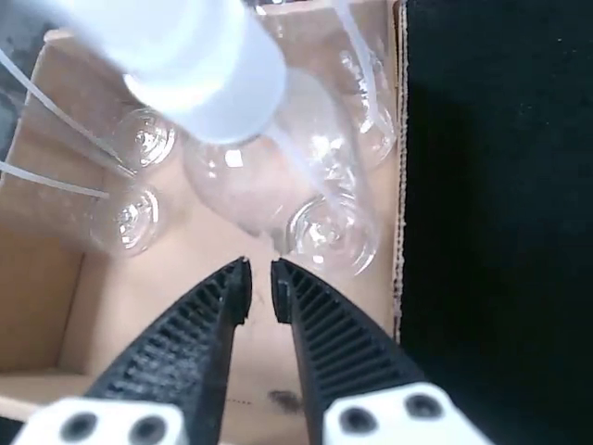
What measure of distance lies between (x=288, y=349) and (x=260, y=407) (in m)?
0.024

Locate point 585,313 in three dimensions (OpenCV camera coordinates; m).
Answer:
(0.098, 0.032, 0.141)

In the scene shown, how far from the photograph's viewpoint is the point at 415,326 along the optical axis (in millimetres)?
156

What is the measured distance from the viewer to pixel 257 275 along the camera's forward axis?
0.179 meters

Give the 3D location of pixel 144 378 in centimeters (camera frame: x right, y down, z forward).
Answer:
(-3.0, 3.3, 8.6)

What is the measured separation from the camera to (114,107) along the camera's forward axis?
0.213 metres

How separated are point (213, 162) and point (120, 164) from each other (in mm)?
54

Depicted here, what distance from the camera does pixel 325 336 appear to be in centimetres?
9.9

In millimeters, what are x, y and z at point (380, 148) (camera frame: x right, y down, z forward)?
(37, -29, 174)

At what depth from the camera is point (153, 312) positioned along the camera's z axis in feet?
0.617

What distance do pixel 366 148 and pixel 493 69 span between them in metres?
0.061

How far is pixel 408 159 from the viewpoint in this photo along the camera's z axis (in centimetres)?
17.4

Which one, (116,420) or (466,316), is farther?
(466,316)

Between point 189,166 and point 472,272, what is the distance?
132mm

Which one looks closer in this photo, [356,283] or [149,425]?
[149,425]

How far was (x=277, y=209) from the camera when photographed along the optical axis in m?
0.182

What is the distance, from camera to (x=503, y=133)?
0.542 ft

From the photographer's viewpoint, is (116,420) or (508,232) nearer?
(116,420)

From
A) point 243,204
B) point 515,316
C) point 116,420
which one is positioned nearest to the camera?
point 116,420

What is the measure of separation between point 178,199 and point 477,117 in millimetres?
135

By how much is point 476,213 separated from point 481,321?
0.130 ft

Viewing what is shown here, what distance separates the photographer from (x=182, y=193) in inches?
7.86

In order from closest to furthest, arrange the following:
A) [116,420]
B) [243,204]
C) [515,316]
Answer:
1. [116,420]
2. [515,316]
3. [243,204]
